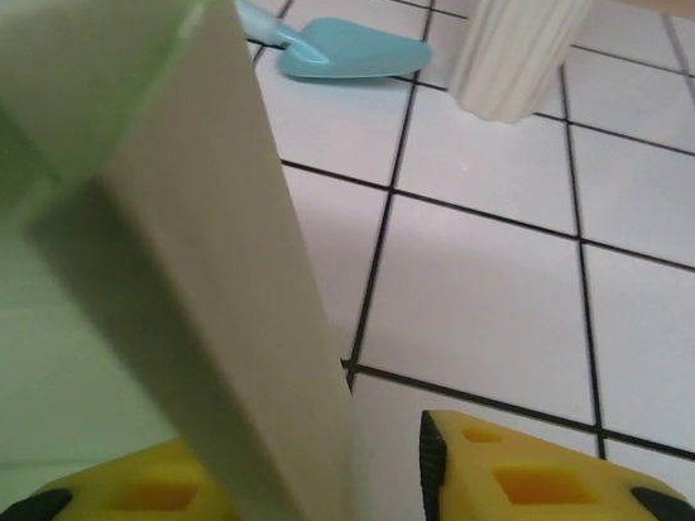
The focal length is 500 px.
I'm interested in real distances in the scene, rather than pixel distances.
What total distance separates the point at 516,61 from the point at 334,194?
0.126m

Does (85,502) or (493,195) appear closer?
(85,502)

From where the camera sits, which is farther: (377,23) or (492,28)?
(377,23)

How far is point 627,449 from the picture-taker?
0.637 feet

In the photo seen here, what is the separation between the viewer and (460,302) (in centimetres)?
22.2

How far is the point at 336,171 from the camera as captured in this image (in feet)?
0.848

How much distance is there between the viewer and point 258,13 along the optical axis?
1.000 ft

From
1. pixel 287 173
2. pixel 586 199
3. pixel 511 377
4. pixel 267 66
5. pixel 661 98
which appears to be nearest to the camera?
pixel 511 377

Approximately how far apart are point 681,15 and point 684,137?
0.192 metres

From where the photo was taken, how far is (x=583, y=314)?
0.229m

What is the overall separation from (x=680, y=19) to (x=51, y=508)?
549mm

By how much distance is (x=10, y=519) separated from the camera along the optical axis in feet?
0.189

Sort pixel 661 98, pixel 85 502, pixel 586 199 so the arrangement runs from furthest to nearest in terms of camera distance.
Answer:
pixel 661 98 > pixel 586 199 > pixel 85 502

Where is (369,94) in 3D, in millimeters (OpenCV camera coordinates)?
(13, -101, 302)

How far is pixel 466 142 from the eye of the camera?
0.289m

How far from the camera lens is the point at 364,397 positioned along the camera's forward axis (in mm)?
190

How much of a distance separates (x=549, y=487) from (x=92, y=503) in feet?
0.201

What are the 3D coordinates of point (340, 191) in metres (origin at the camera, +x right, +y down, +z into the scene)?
(-0.004, -0.035, 0.250)

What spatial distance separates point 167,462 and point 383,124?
0.804ft

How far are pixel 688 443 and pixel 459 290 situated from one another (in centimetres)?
10.7

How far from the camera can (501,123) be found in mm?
305

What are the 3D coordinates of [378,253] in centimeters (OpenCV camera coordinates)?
(1.4, -0.3, 23.1)

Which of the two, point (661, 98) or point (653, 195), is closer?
point (653, 195)
